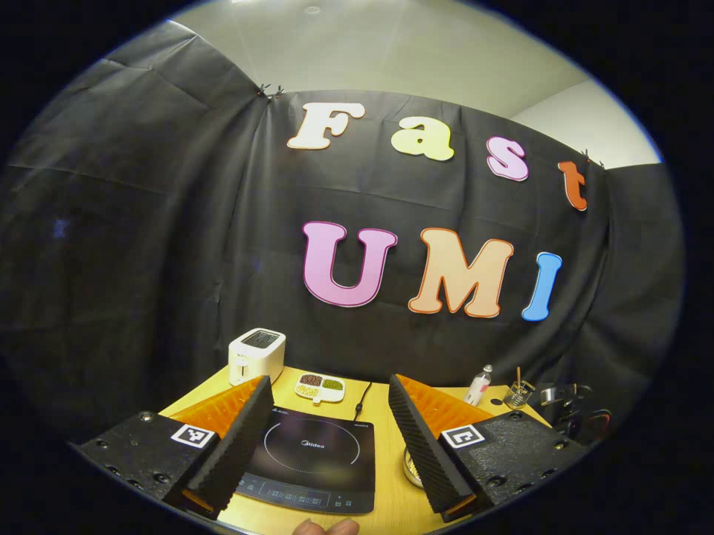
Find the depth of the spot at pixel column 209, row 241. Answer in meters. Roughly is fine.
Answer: Depth: 0.71 meters.
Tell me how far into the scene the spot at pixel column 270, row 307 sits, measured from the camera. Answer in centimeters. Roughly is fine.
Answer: The depth is 80 centimeters.
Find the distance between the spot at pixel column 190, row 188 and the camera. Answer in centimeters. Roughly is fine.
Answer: Estimated at 56 centimeters.
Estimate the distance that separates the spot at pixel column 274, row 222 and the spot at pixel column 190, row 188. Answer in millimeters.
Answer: Estimated: 329 millimeters.
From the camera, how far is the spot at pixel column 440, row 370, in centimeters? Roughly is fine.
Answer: Looks like 76 centimeters.
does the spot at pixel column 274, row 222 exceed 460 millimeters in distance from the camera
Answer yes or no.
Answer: yes
